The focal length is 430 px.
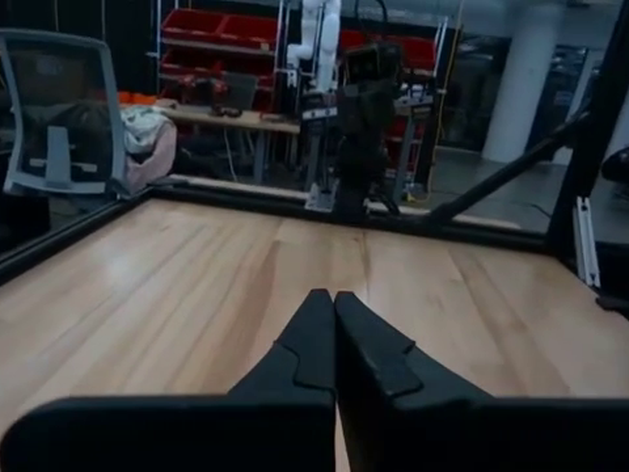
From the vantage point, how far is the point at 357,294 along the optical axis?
520 mm

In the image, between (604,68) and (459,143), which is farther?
(459,143)

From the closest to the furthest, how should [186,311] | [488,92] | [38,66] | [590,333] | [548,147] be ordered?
[186,311], [590,333], [548,147], [38,66], [488,92]

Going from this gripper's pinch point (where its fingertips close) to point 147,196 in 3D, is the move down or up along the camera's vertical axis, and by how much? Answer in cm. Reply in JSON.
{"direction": "up", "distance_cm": 9.3}

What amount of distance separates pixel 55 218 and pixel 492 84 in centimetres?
452.2

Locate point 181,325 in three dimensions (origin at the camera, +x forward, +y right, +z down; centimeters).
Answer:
(41.1, -13.0, 8.8)

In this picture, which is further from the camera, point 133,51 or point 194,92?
point 133,51

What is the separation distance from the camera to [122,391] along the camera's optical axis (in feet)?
1.050

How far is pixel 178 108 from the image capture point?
279.9cm

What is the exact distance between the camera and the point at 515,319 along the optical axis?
0.510m

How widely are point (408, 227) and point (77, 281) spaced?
1.717 ft

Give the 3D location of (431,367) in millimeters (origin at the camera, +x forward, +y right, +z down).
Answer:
(68, 19, 21)

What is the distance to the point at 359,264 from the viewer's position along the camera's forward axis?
0.609m

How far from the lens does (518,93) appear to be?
4.711 meters

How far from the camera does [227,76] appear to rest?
3.113m

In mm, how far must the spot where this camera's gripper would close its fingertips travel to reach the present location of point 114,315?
371

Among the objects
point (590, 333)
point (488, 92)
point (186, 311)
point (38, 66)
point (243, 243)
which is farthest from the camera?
point (488, 92)

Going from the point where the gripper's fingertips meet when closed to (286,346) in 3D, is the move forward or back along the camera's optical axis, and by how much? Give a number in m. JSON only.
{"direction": "back", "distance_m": 0.034}

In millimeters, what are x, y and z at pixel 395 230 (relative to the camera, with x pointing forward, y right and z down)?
(758, 142, -10)

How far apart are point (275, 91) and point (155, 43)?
3.717ft

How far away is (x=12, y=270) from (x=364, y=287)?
40.6 centimetres

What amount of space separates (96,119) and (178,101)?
1371 mm

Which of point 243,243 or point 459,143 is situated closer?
point 243,243

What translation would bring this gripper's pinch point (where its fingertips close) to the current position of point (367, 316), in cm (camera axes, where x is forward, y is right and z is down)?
(-2.0, 0.4, -0.3)

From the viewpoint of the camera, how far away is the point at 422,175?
158.93 inches

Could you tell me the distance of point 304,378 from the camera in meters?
0.064

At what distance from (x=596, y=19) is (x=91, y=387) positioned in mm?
5936
